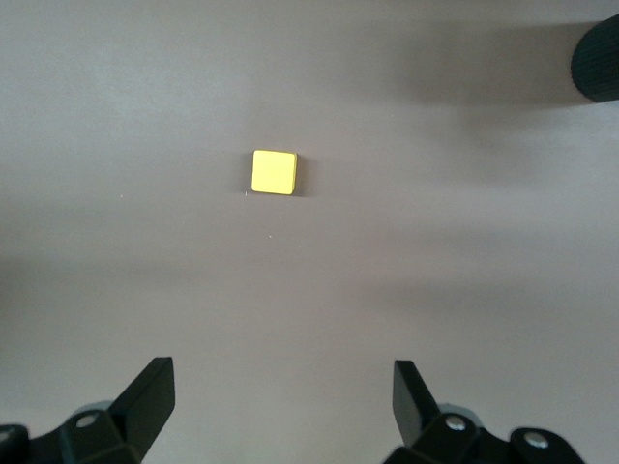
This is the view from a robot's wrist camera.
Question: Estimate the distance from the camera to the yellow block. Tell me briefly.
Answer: Roughly 45.1 cm.

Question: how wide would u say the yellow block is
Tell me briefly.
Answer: Looks like 5.1 cm.

